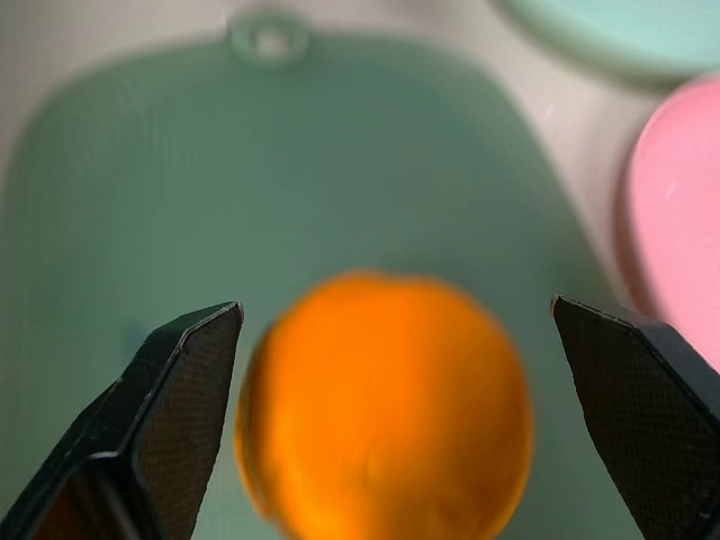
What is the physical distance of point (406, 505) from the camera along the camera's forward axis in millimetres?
73

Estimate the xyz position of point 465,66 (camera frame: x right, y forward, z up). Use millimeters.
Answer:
(53, 210, 96)

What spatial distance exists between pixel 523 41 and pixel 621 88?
2.09 inches

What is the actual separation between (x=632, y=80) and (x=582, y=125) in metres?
0.045

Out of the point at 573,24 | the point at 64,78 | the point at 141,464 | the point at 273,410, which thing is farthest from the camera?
the point at 573,24

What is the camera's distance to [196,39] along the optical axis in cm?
19.3

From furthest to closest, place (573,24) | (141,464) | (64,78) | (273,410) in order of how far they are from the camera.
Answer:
(573,24), (64,78), (273,410), (141,464)

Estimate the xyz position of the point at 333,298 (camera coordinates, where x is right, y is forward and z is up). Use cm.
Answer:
(-0.4, 8.7, -0.6)

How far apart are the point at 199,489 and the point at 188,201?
4.59 inches

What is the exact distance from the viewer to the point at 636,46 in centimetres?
21.8

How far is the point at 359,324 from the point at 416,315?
0.44 inches

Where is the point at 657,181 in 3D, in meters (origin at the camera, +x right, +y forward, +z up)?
(0.132, 0.191, 0.038)

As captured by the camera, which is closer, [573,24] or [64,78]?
[64,78]

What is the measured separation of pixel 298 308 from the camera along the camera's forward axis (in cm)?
8.8

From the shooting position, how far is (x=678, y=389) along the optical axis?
0.207 ft

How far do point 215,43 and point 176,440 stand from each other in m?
0.181

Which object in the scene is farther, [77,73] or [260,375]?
[77,73]

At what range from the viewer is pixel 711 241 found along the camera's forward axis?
183 millimetres

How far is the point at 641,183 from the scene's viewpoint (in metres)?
0.189

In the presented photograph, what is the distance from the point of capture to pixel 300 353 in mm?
83

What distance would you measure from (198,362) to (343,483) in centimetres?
3.2

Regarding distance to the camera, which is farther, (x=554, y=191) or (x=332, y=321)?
(x=554, y=191)

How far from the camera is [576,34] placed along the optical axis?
0.716ft
